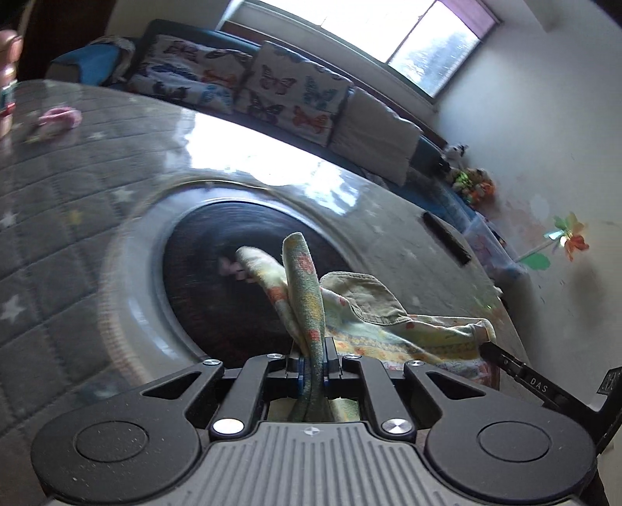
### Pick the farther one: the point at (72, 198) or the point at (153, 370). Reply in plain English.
I'd go with the point at (72, 198).

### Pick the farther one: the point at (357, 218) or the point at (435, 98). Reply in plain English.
I'd go with the point at (435, 98).

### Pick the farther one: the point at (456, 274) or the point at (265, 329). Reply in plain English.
I'd go with the point at (456, 274).

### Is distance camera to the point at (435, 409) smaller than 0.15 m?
Yes.

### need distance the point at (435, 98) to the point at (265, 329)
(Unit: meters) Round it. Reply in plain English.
It comes to 3.10 m.

